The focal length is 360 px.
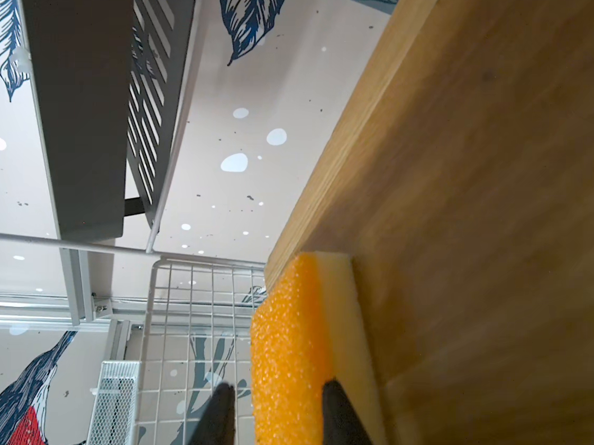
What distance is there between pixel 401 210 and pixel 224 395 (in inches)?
2.68

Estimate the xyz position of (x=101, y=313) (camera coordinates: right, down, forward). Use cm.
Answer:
(-32.8, 14.1, 59.0)

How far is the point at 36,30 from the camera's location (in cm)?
11.8

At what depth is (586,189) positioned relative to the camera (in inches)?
2.48

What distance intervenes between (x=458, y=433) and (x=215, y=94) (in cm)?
33.2

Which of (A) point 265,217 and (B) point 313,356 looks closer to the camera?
(B) point 313,356

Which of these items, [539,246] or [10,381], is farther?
[10,381]

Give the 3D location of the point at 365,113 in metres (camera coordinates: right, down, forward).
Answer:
(0.025, -0.038, 0.132)

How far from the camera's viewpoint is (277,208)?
1.614 ft

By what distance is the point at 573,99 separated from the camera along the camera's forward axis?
6.6 cm

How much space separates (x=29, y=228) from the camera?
1.484 ft

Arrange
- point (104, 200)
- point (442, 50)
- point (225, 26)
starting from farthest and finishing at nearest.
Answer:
point (225, 26) → point (104, 200) → point (442, 50)

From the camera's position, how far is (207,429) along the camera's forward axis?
78mm

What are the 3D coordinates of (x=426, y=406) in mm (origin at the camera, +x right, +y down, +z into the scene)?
(32, 43, 95)

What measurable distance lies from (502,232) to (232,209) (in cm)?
42.8

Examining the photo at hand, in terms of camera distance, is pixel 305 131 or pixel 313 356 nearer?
pixel 313 356

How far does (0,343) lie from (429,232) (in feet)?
2.269

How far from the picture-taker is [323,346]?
0.380 feet

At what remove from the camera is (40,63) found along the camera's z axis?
12.7cm

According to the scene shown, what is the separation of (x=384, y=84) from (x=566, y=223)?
0.243 feet

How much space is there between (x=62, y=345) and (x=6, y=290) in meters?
0.120

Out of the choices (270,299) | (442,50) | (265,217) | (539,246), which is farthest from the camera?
(265,217)

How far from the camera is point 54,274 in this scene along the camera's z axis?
0.528 meters
